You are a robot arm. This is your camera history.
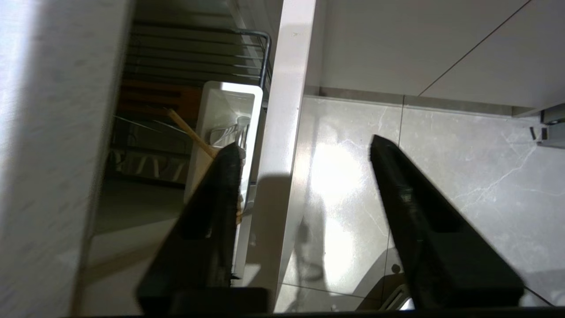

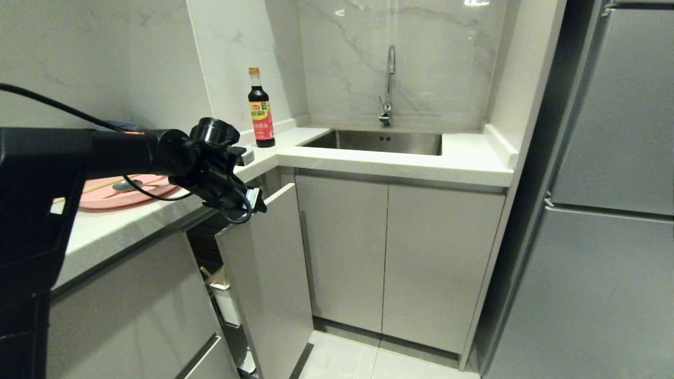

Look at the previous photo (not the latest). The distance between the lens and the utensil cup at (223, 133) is 42.0 cm.
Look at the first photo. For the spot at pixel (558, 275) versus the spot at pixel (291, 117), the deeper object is the spot at pixel (558, 275).
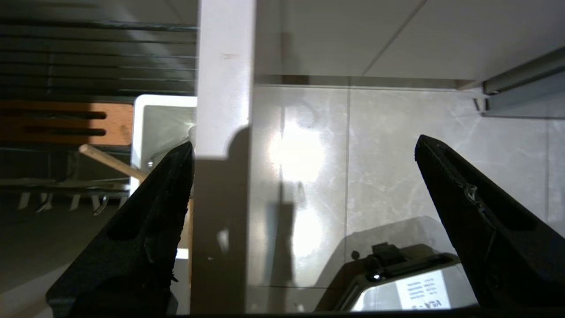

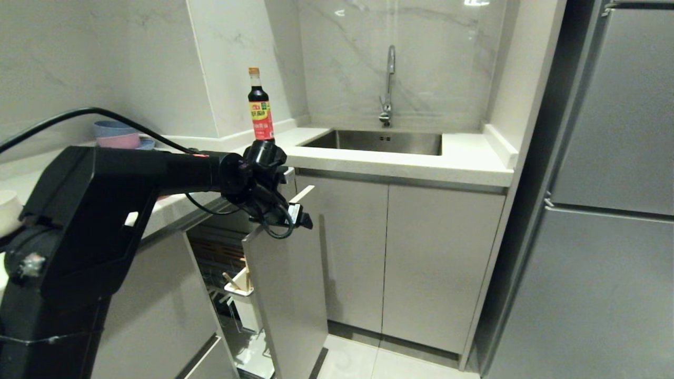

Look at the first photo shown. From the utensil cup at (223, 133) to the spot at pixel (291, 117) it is 27.4 cm.
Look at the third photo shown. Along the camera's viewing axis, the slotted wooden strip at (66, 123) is 31.2 cm out.
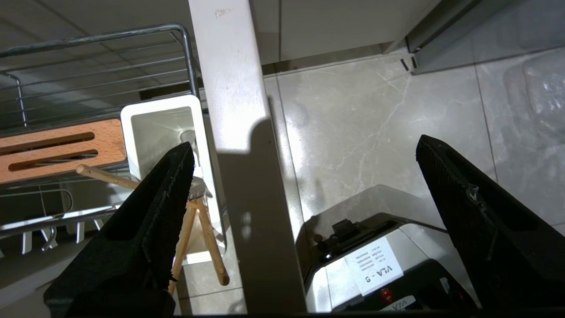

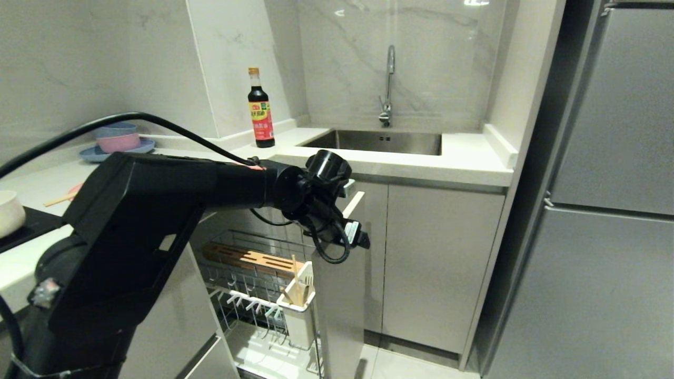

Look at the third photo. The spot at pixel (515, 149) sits 86.0 cm from the camera.
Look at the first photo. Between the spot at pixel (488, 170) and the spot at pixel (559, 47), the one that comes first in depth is the spot at pixel (559, 47).
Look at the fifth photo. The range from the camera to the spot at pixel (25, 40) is 41.9 cm.
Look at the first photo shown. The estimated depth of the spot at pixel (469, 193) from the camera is 87.4 cm.
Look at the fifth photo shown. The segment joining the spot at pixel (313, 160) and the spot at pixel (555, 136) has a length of 71.0 cm.
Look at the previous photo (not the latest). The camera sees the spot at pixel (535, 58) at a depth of 80.8 cm.
